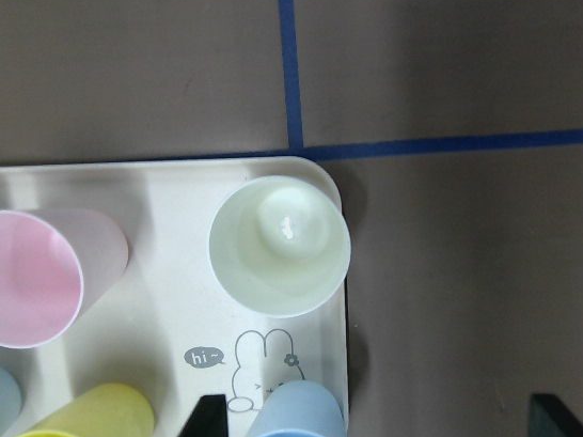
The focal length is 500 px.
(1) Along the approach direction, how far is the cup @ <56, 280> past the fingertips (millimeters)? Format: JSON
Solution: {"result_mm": 167}
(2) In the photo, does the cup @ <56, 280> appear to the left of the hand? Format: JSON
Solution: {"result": true}
